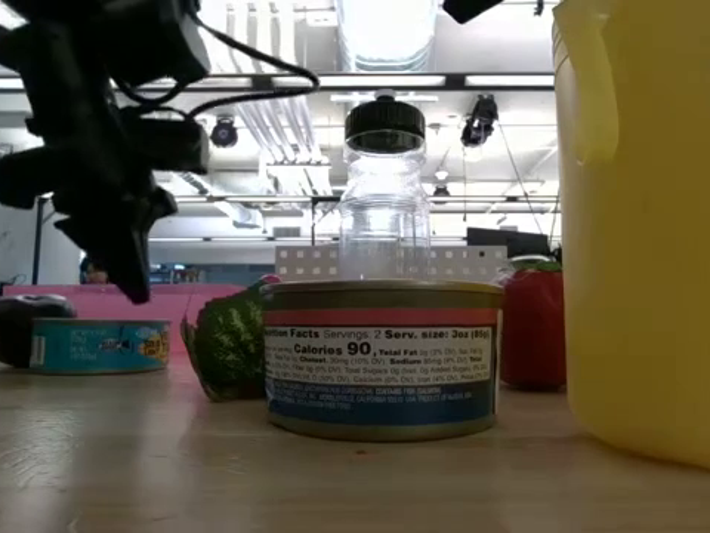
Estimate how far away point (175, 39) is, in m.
0.334
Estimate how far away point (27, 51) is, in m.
0.333
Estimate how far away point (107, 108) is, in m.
0.342
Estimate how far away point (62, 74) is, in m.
0.335
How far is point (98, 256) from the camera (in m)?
0.347
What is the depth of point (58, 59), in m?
0.335
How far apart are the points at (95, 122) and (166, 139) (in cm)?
4.9
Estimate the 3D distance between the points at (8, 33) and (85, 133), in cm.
9.1
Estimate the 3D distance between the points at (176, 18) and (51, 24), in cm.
9.4
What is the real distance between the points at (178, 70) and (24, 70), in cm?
10.2
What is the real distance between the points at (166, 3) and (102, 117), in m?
0.091
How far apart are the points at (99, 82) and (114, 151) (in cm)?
5.9
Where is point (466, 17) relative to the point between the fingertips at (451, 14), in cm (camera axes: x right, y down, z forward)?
1.2, 0.0, 0.3
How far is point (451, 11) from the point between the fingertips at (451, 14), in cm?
1.3
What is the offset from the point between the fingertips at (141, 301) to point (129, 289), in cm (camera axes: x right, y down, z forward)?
-0.5, -0.9, -0.9
